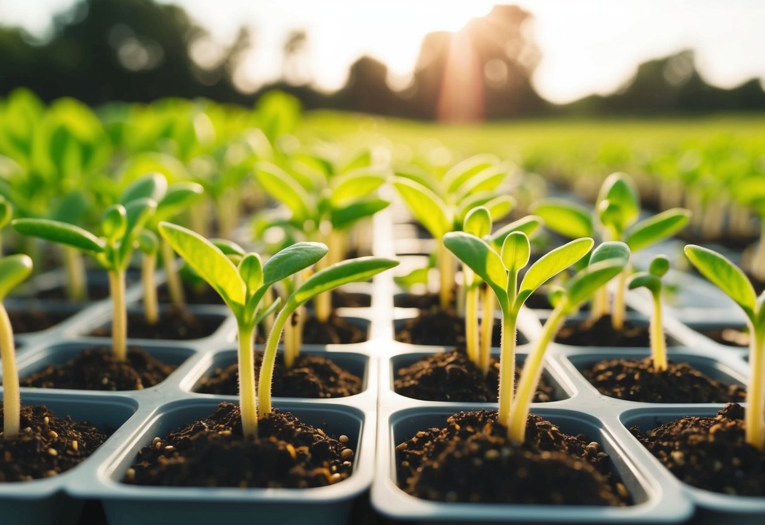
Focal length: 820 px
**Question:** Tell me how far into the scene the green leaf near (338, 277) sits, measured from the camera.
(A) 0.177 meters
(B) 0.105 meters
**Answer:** A

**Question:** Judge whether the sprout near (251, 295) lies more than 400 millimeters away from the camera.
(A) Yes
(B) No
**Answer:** B

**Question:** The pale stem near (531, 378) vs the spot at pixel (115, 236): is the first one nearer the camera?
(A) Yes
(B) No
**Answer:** A

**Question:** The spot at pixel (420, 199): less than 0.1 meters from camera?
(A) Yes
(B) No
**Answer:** B

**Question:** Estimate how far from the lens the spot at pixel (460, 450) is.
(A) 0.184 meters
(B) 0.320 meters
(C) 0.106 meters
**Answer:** A

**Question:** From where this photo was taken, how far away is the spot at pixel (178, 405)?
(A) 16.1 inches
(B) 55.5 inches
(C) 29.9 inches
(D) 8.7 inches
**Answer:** D

